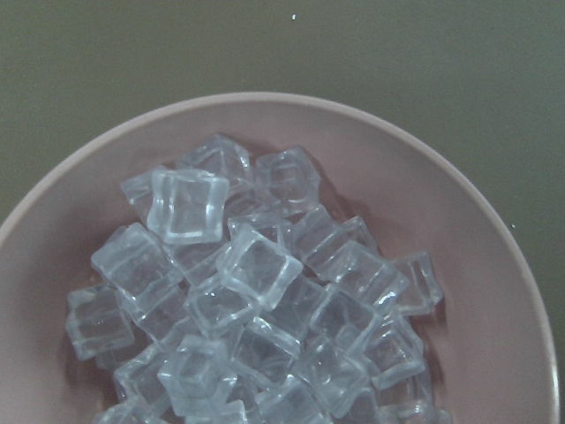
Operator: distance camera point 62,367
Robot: Looks like 17.4 cm.
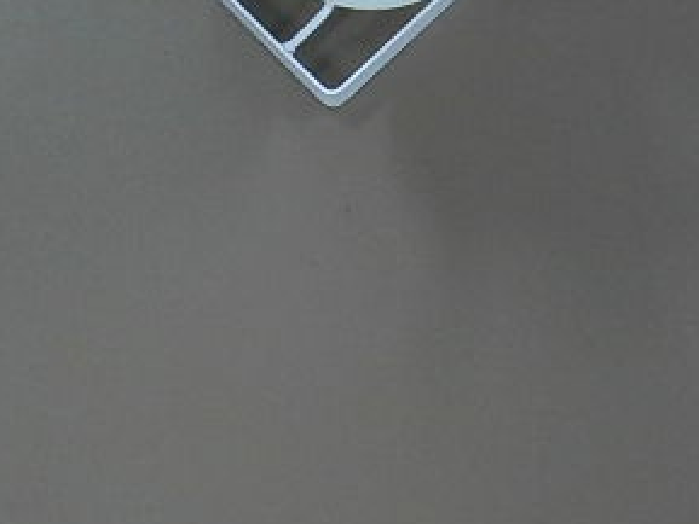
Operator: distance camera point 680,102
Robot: Looks like 42.0 cm.
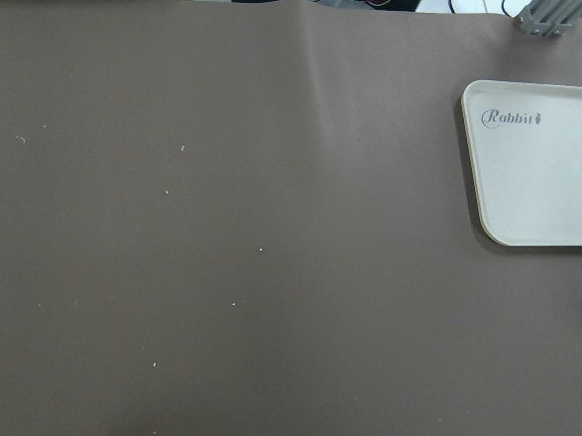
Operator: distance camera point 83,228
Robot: Looks like 47.1 cm.
